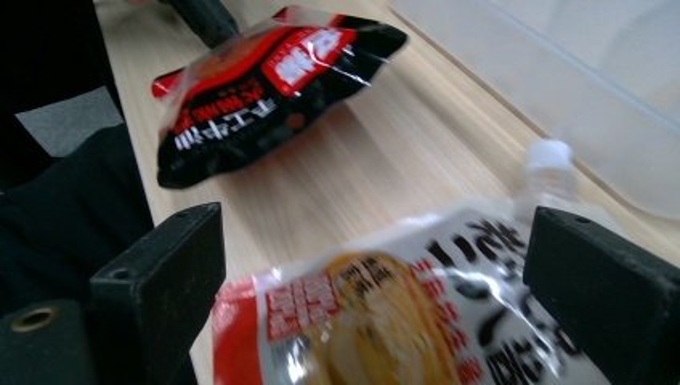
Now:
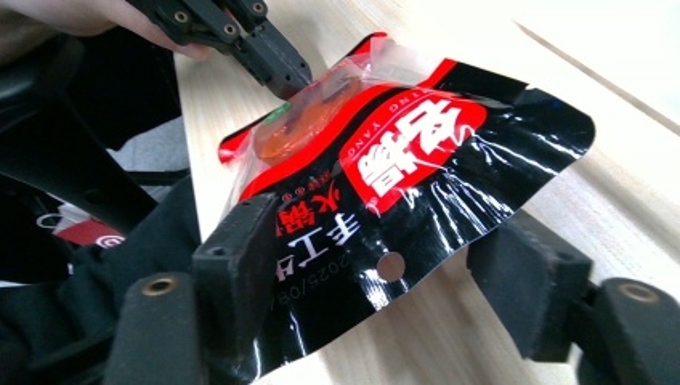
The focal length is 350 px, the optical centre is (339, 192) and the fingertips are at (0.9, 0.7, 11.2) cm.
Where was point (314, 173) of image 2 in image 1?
[242, 80]
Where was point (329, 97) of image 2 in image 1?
[253, 37]
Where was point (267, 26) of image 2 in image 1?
out of view
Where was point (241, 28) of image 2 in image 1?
out of view
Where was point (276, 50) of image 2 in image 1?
[210, 5]
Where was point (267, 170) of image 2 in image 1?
[205, 82]
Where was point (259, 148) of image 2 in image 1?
[197, 74]
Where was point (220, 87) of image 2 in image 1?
[151, 42]
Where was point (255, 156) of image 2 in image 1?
[192, 79]
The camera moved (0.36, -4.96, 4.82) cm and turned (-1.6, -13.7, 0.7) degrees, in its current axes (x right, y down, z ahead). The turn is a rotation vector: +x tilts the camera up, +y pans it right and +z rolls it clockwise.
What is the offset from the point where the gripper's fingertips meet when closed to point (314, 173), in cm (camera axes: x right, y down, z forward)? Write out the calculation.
Match in image 1: (242, 80)
Lens distortion: small
Without the rotation = (242, 80) rotated by (1.6, 13.7, -0.7) degrees = (326, 74)
Disparity in y = 74 - 173 = -99 px
Pixels from centre = 74 - 192 = -118 px
Depth = (focal length * move down - pixels from centre * move ahead) / disparity = (350 * (-4.96) - (-118) * 4.82) / (-99) = (-1736 - (-568.76)) / (-99) = -1167.24 / (-99) = 11.8 cm
Right of the camera = (x - centre x) * depth / focal length = (314 - 339) * 11.8 / 350 = -0.8 cm
Down from the camera = (y - centre y) * depth / focal length = (173 - 192) * 11.8 / 350 = -0.6 cm
Offset = (right, down, depth) - fingertips = (-0.8, -0.6, 11.8) - (0.9, 0.7, 11.2) = (-1.7, -1.3, 0.6) cm
Between the fingers? maybe
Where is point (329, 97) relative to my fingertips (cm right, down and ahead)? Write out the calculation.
Match in image 1: (253, 37)
Lens distortion: small
Without the rotation = (253, 37) rotated by (1.6, 13.7, -0.7) degrees = (336, 31)
Disparity in y = 31 - 97 = -66 px
Pixels from centre = 31 - 192 = -161 px
Depth = (focal length * move down - pixels from centre * move ahead) / disparity = (350 * (-4.96) - (-161) * 4.82) / (-66) = (-1736 - (-776.02)) / (-66) = -959.98 / (-66) = 14.5 cm
Right of the camera = (x - centre x) * depth / focal length = (329 - 339) * 14.5 / 350 = -0.4 cm
Down from the camera = (y - centre y) * depth / focal length = (97 - 192) * 14.5 / 350 = -3.9 cm
Offset = (right, down, depth) - fingertips = (-0.4, -3.9, 14.5) - (0.9, 0.7, 11.2) = (-1.3, -4.6, 3.3) cm
Between the fingers? no
